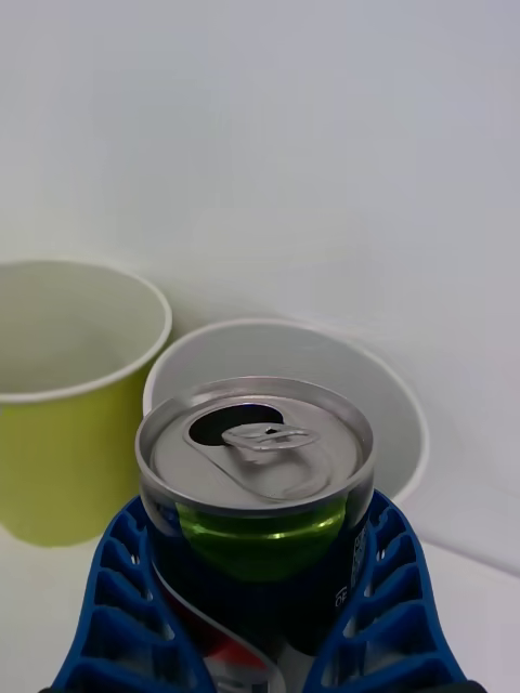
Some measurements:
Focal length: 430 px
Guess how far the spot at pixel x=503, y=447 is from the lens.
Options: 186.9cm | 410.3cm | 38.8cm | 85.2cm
38.8cm
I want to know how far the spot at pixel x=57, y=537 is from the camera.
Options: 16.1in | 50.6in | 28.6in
16.1in
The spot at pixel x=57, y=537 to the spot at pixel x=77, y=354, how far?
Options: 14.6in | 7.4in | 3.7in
7.4in
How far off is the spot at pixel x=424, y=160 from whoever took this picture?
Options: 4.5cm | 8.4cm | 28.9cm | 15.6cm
28.9cm
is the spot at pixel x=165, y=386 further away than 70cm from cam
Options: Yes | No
No
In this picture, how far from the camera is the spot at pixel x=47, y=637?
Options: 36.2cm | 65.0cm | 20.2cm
36.2cm
